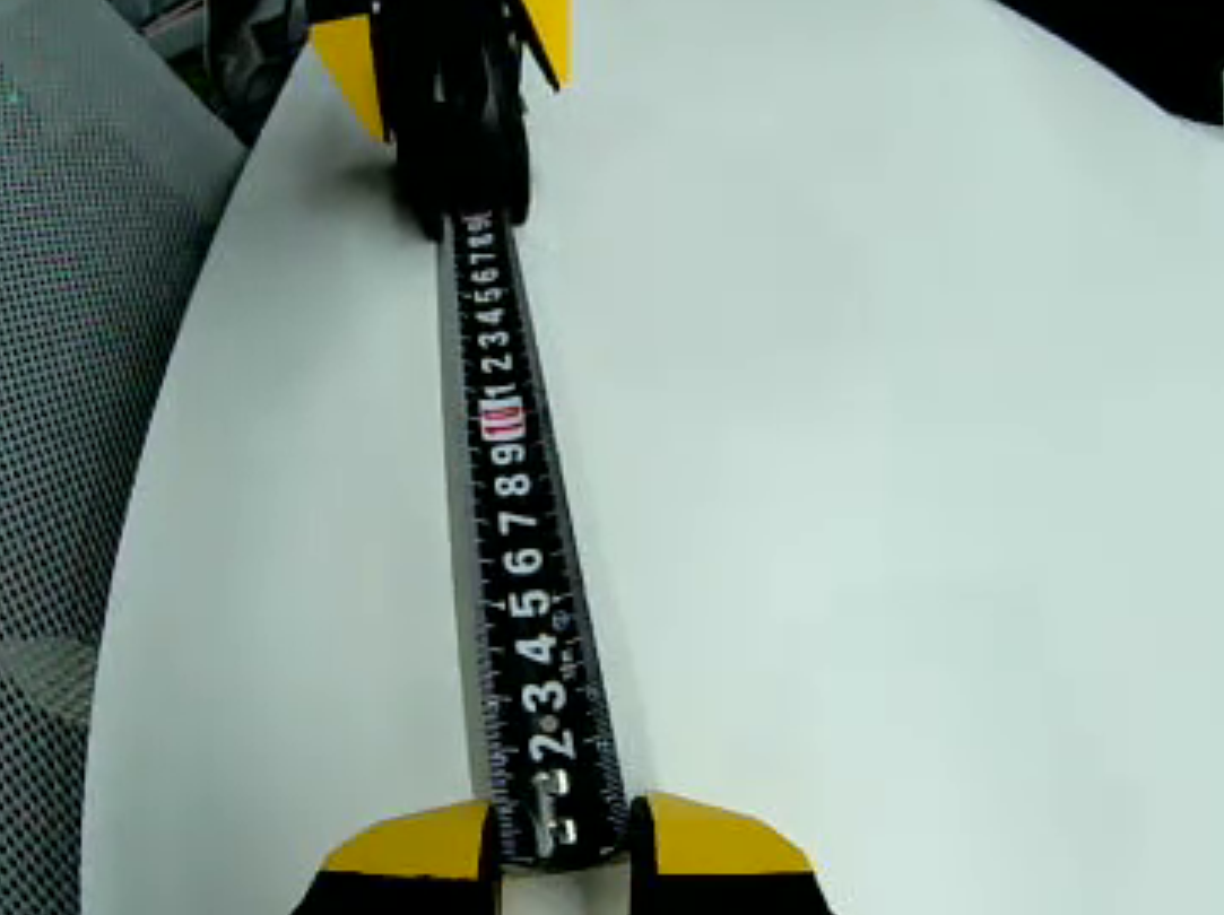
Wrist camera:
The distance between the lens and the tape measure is 12 centimetres.
